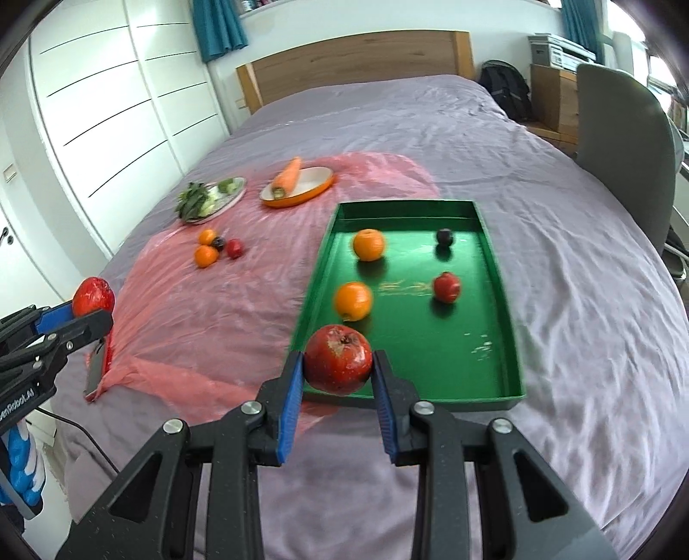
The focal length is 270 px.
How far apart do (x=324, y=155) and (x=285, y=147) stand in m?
0.225

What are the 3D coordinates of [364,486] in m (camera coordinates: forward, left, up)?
(0.174, -0.023, -0.163)

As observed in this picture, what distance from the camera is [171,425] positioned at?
0.064 m

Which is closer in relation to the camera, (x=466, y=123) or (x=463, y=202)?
(x=463, y=202)

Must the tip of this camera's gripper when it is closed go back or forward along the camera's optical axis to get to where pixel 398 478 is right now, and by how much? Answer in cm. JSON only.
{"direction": "forward", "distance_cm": 4.2}

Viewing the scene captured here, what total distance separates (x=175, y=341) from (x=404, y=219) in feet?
1.283

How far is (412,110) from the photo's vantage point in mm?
898

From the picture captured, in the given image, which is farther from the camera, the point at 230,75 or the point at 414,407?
the point at 230,75

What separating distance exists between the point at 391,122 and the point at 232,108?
4.866 feet

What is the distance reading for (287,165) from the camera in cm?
59.1

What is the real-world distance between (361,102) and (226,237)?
1.036 meters

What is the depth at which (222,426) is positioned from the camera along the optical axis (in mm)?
68

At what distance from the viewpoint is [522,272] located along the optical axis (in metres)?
0.281

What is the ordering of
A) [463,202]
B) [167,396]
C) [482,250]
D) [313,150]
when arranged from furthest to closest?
[313,150], [463,202], [482,250], [167,396]

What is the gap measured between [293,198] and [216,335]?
0.310 metres

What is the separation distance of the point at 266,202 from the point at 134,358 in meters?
0.397

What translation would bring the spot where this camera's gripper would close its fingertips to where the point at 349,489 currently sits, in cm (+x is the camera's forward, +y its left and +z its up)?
(4.5, -1.0, -13.0)

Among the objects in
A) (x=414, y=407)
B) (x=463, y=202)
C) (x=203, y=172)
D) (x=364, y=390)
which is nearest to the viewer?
(x=414, y=407)

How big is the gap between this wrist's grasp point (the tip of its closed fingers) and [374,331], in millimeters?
154

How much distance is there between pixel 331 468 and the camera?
0.621ft

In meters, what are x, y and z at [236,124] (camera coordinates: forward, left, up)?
(1.685, 0.786, 1.290)

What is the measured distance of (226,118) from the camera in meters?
1.640

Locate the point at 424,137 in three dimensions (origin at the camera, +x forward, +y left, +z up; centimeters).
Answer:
(66.4, -26.1, 44.8)

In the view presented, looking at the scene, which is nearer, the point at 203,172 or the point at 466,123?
the point at 466,123

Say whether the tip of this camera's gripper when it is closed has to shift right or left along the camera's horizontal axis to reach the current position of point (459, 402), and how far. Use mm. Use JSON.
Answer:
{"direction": "right", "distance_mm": 98}

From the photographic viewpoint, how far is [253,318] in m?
0.322

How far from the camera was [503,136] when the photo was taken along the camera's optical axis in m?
0.618
